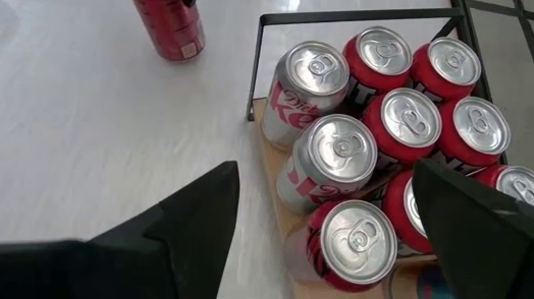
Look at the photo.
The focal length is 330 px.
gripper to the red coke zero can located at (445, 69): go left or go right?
right
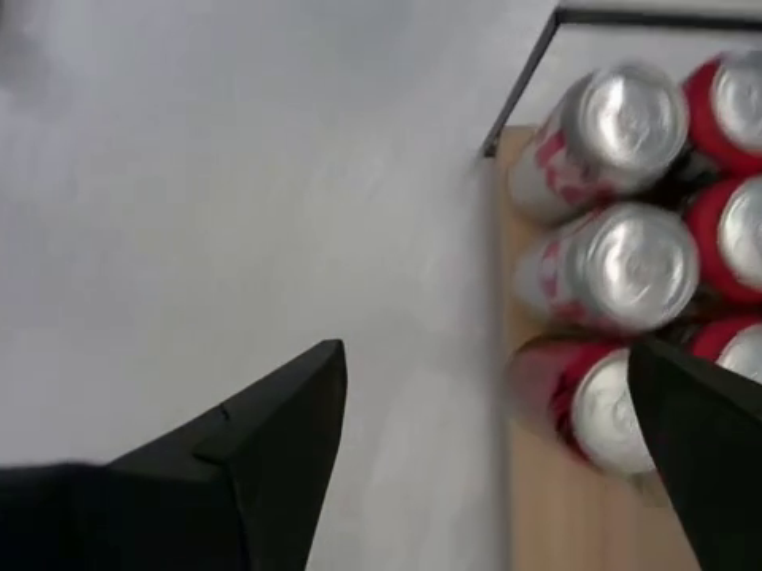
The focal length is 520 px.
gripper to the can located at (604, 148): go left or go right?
right
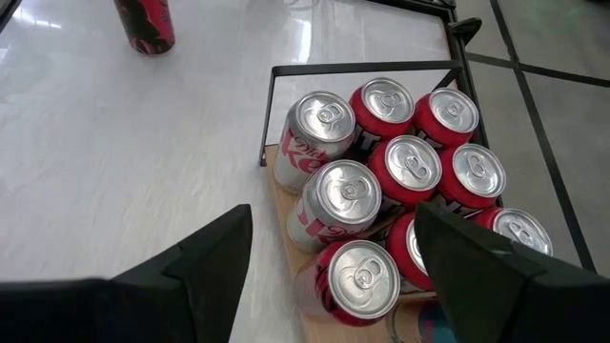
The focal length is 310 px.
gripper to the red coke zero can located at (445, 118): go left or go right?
right
